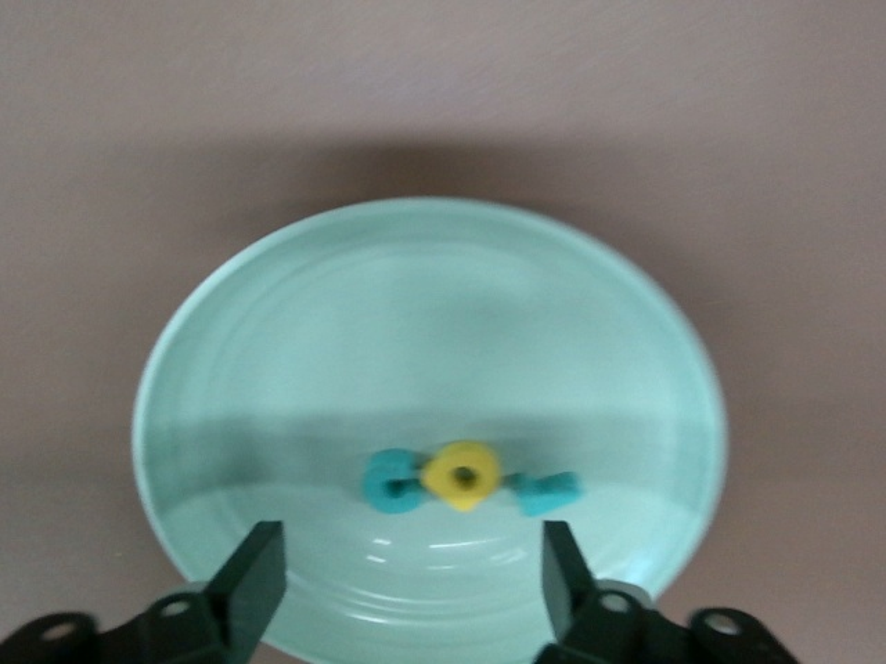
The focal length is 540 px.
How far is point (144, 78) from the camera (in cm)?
15.7
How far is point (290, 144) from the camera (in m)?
0.164
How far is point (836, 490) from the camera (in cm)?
21.7
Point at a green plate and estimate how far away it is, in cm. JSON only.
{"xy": [413, 324], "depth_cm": 18.1}
